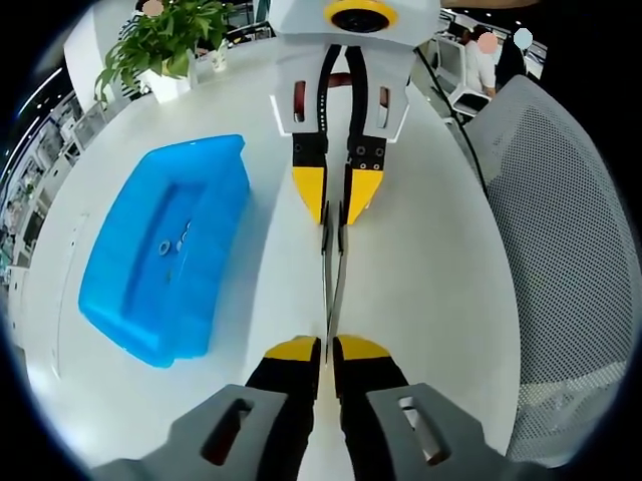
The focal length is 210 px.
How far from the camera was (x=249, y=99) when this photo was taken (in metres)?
0.29

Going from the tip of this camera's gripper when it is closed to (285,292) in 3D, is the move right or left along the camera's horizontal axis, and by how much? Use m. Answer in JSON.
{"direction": "left", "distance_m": 0.030}

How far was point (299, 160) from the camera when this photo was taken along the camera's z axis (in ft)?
0.41

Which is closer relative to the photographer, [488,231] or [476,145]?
[488,231]

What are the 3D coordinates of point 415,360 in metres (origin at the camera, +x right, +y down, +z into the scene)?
(0.059, 0.078, 0.114)

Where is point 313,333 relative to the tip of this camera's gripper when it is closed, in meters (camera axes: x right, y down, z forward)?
(-0.011, -0.001, 0.009)

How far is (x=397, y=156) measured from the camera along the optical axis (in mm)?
208

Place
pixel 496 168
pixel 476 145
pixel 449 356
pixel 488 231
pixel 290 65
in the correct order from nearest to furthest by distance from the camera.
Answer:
pixel 290 65
pixel 449 356
pixel 488 231
pixel 496 168
pixel 476 145

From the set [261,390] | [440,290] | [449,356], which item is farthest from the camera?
[440,290]

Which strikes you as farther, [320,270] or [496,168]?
[496,168]

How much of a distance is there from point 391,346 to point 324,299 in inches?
2.15

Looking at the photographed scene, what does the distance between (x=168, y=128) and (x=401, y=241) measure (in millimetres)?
420

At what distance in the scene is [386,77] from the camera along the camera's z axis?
0.306 ft

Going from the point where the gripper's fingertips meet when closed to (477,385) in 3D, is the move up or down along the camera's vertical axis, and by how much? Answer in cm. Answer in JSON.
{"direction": "down", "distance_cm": 4.8}

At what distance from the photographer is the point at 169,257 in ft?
0.48

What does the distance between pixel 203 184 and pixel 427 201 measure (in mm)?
218

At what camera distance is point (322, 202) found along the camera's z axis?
0.469ft

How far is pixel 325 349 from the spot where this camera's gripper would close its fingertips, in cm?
1.0

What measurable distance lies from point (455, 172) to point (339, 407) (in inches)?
9.84

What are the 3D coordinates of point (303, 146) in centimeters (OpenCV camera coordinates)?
(-1.3, -5.8, 12.0)

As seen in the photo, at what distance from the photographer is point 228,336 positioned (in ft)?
0.40

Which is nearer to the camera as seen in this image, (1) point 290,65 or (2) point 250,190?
(1) point 290,65

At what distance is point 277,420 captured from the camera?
42 millimetres

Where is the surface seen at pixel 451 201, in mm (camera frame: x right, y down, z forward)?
(124, -39, 179)

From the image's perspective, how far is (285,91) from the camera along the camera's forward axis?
0.10 m

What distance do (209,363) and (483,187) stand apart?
1.027ft

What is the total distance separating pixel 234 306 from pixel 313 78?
154 millimetres
